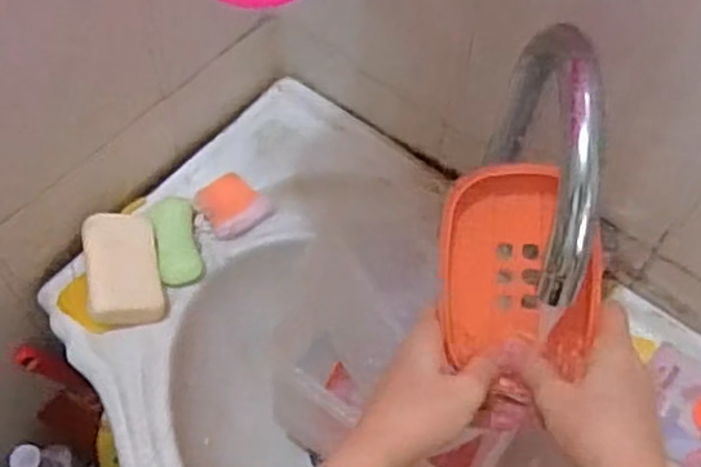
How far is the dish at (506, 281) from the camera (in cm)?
48.7
